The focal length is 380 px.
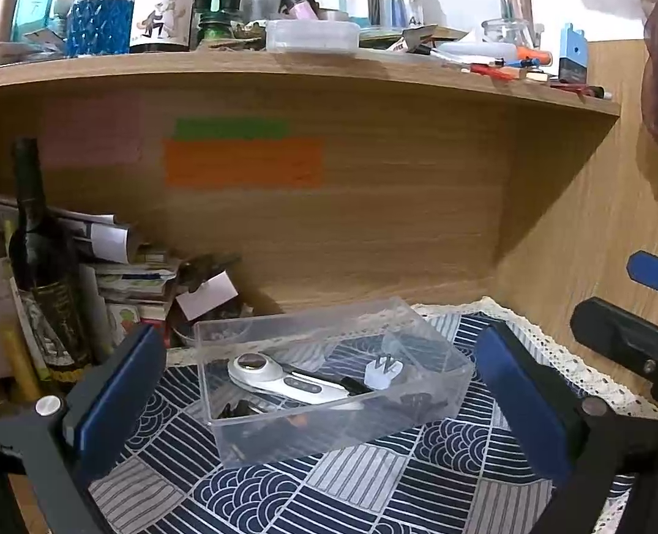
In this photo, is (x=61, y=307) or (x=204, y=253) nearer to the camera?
(x=61, y=307)

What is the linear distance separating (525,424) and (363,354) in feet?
1.359

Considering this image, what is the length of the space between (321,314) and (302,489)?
21.4 centimetres

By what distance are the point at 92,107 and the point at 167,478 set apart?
0.431m

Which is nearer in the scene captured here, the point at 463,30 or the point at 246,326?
the point at 246,326

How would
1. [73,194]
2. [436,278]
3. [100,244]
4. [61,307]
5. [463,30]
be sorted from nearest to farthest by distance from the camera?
[61,307], [100,244], [73,194], [463,30], [436,278]

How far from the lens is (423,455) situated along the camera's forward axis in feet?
1.078

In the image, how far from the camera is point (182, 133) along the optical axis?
1.387 ft

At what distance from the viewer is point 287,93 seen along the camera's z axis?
43.4 cm

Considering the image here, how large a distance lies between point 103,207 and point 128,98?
14.8cm

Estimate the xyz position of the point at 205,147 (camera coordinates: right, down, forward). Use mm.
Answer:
(-156, -148, 437)

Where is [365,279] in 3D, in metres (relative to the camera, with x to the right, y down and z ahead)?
(0.055, 0.020, 0.572)

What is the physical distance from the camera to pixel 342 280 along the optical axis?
56.2 centimetres

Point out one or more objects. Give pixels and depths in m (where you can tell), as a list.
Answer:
- small white plug adapter [383, 370]: 0.410 m
- blue patterned cloth [322, 515]: 0.267 m
- dark wine bottle [46, 277]: 0.273 m
- cluttered wooden shelf [261, 66]: 0.228 m
- clear plastic box [331, 390]

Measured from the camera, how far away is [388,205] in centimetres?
53.2

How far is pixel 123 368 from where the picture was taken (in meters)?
0.081

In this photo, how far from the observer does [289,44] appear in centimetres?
21.4

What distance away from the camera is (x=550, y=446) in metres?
0.068
